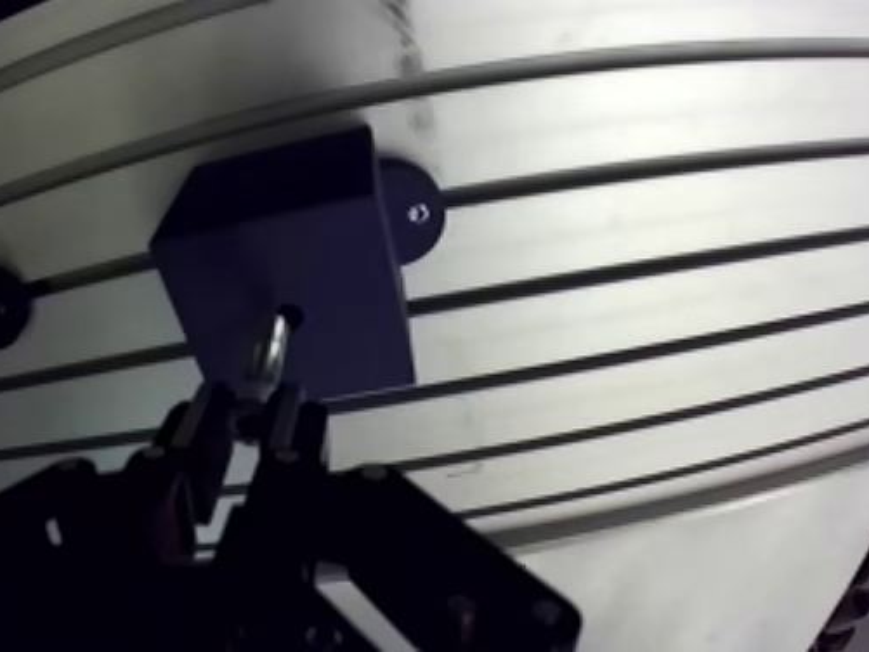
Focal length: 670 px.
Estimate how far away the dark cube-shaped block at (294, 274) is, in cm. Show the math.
Real size ≈ 7.4 cm
Edges: (172, 300), (393, 254)
Size in the image = √((393 − 172)² + (300 − 254)²) = 226 px
Distance = focal length × real size ÷ size in the image = 670 × 7.4 ÷ 226 = 21.9 cm
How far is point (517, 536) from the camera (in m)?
0.397
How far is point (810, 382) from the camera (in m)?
0.339
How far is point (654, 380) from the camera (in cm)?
32.9
